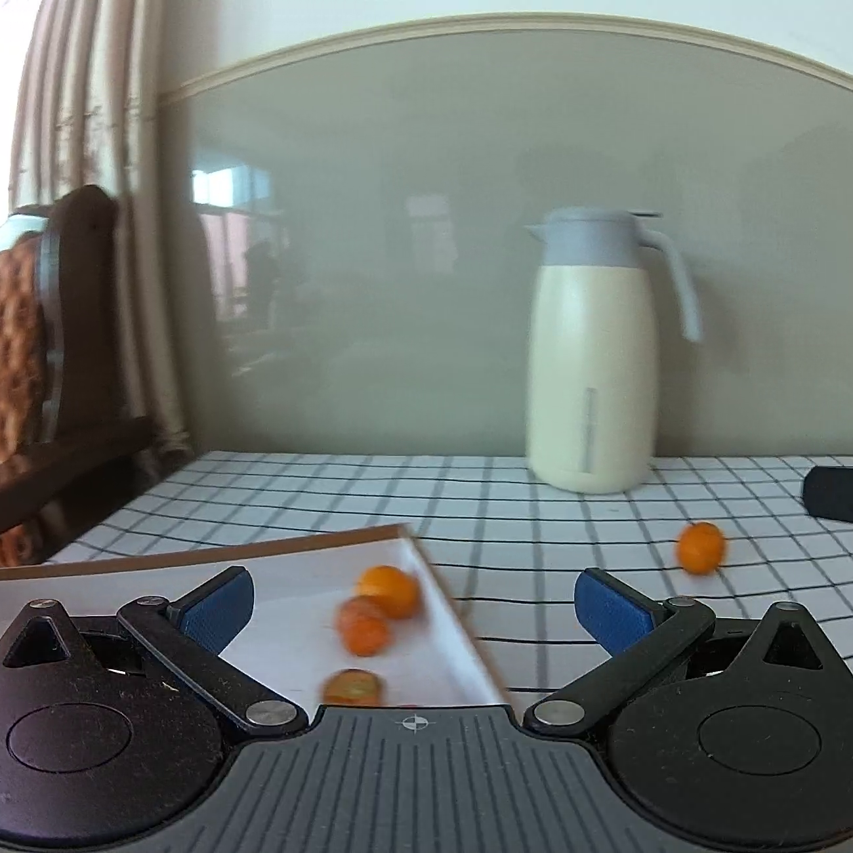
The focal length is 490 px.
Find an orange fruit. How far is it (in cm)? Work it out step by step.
Pixel: (392, 588)
Edge pixels: (365, 571), (417, 607)
Size in pixels = sqrt((417 - 365)^2 + (607 - 571)^2) = 63 px
Physical size ≈ 3.8 cm
Distance = focal length * physical size / size in pixels = 490 * 3.8 / 63 = 29.6 cm
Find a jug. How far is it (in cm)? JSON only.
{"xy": [592, 332], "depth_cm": 40.6}
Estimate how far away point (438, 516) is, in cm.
42.9
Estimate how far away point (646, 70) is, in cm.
41.2
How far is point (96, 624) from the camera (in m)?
0.081
